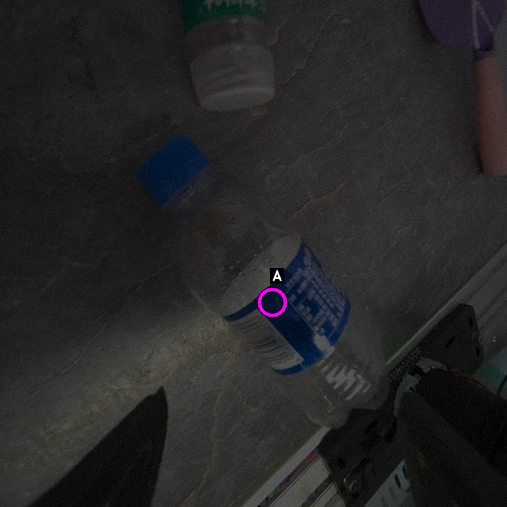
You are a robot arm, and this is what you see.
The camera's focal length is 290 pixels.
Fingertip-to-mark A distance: 3.9cm.
